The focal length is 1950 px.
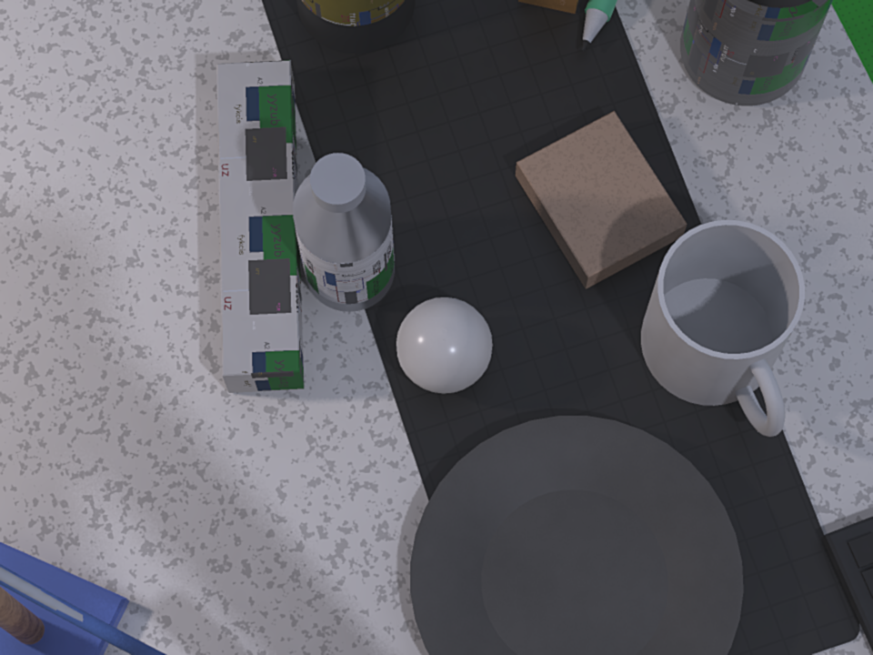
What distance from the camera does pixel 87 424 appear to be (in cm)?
117.4

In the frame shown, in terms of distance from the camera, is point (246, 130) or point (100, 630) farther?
point (246, 130)

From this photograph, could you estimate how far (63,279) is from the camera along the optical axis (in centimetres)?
120.1

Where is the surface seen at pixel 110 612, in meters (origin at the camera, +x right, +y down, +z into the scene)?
(-0.188, 0.164, 1.124)

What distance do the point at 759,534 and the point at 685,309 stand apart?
14.3 centimetres

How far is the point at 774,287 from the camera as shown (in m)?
1.149

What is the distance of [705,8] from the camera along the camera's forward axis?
1.152m

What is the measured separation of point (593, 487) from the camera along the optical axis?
45.45 inches

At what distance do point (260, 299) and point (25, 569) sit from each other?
0.682ft

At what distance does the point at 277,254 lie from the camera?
116.4 centimetres

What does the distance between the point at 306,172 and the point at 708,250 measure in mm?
258

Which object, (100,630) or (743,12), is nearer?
(100,630)

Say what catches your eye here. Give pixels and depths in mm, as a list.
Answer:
- box (600,199): 1190 mm
- plate (576,549): 1144 mm

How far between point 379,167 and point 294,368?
15.5 centimetres

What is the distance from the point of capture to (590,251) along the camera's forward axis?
3.872 ft

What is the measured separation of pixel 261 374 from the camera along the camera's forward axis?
3.750 ft

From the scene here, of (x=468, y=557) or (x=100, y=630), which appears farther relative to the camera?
(x=468, y=557)

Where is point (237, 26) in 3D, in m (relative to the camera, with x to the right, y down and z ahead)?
(-0.127, -0.193, 1.253)
